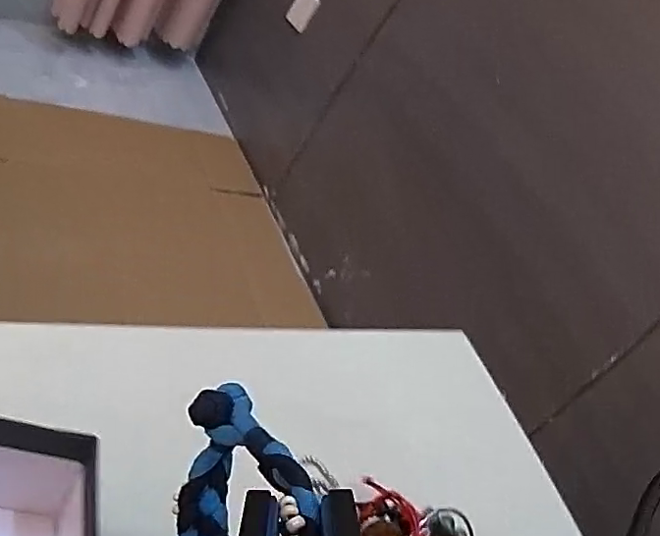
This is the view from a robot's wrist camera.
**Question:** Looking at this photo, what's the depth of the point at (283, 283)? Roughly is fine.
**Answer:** Its depth is about 44 in.

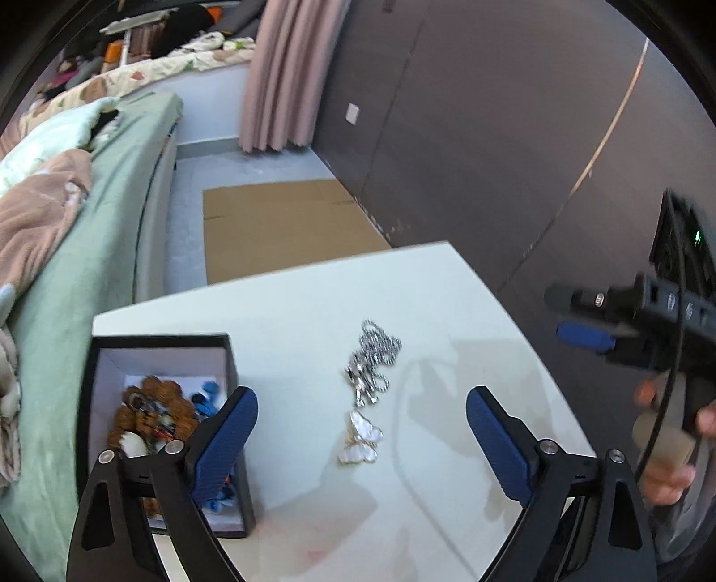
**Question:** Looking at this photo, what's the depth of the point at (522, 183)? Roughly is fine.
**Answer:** Its depth is about 21 in.

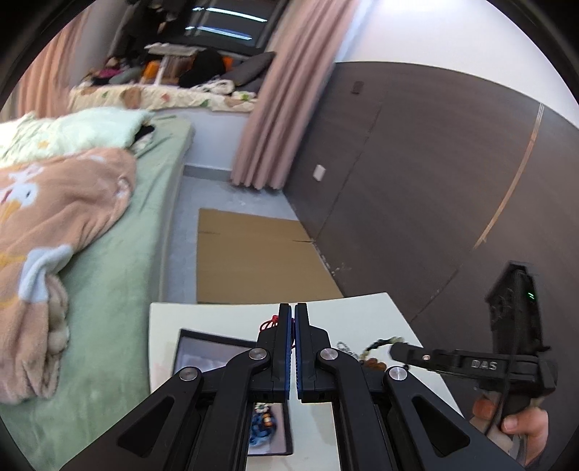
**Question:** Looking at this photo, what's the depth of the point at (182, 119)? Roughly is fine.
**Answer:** Its depth is about 43 in.

